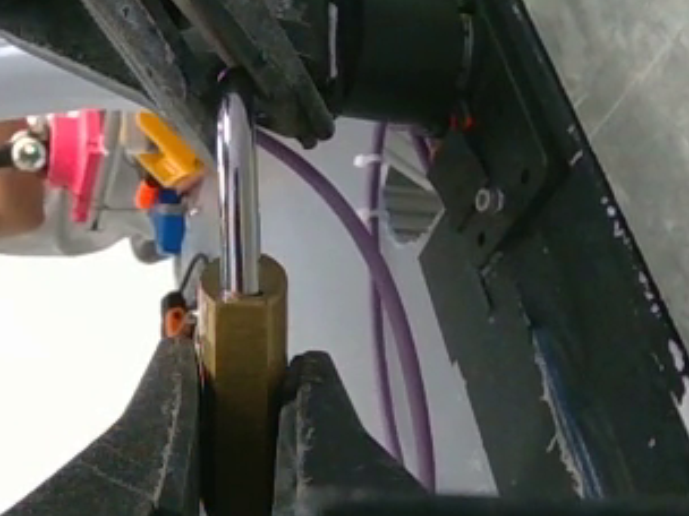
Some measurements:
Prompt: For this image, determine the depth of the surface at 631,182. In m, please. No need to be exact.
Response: 0.36 m

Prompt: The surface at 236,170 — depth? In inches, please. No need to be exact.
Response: 5 in

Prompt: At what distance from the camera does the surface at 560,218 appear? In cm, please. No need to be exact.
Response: 39 cm

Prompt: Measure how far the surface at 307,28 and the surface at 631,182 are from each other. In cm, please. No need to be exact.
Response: 14 cm

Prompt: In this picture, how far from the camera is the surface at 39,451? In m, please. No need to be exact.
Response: 2.61 m

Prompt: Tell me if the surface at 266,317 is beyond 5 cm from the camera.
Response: Yes

